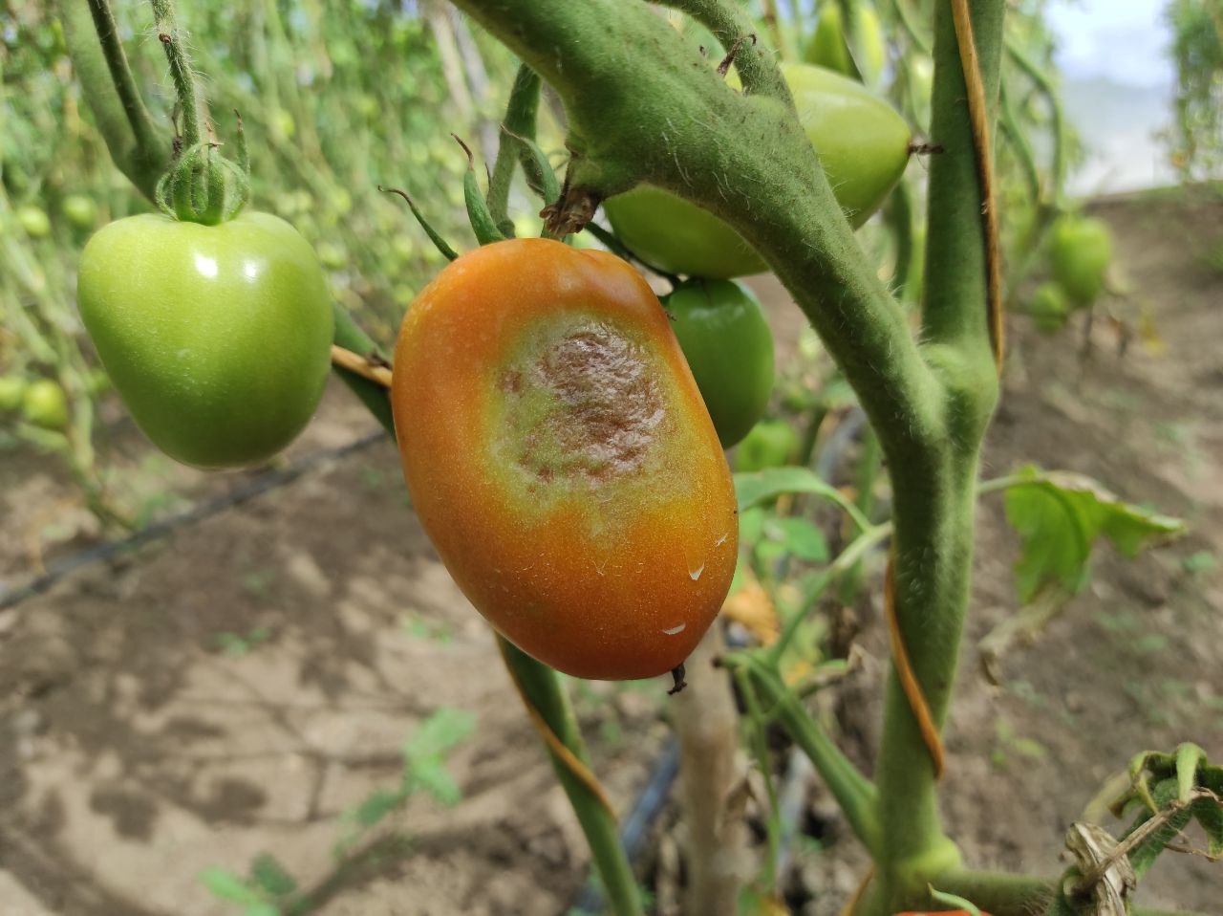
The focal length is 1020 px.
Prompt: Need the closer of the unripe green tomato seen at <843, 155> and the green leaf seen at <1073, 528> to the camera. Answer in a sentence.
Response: In the depth comparison of the unripe green tomato seen at <843, 155> and the green leaf seen at <1073, 528>, the closer one is the unripe green tomato.

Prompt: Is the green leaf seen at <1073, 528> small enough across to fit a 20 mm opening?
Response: No.

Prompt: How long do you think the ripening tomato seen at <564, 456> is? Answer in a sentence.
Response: End to end, the ripening tomato seen at <564, 456> spans about 67 mm.

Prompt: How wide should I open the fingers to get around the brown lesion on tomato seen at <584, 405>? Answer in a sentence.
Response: The estimated width of the brown lesion on tomato seen at <584, 405> is 25 mm.

